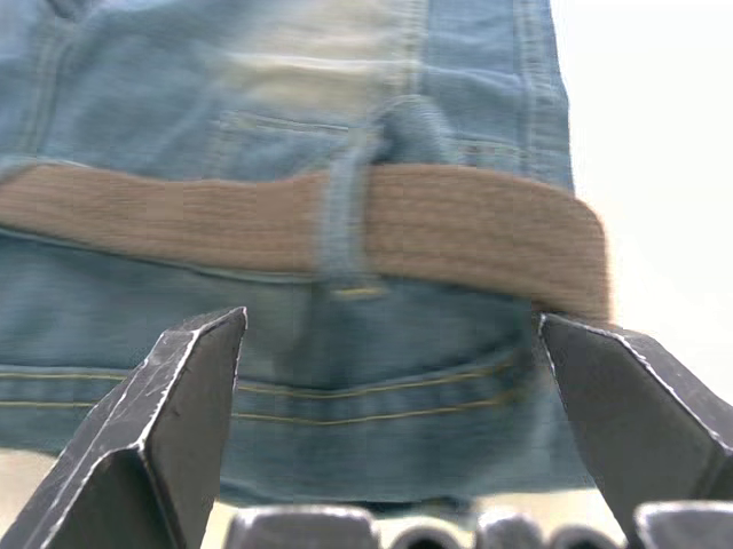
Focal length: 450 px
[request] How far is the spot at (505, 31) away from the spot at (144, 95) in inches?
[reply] Approx. 7.4 inches
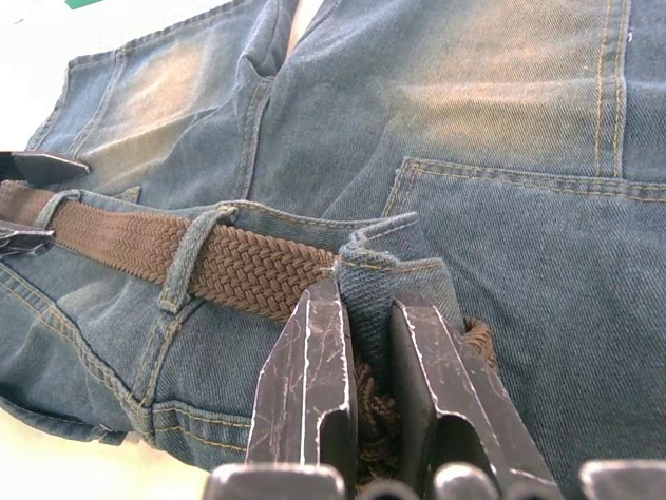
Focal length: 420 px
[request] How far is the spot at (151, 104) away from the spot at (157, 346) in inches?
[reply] Approx. 9.5 inches
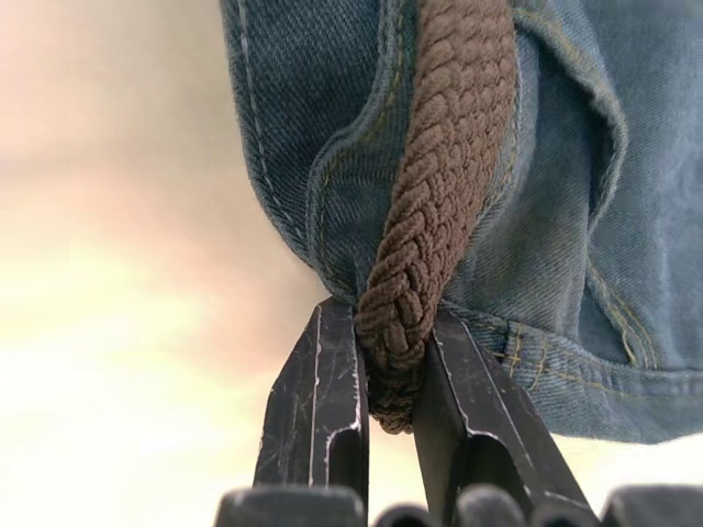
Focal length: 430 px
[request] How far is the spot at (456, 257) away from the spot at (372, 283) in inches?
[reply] Approx. 0.6 inches
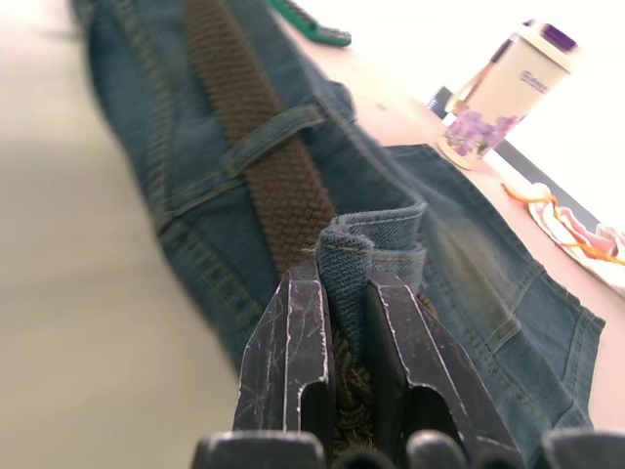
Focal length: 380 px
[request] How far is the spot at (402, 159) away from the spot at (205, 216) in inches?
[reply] Approx. 11.2 inches
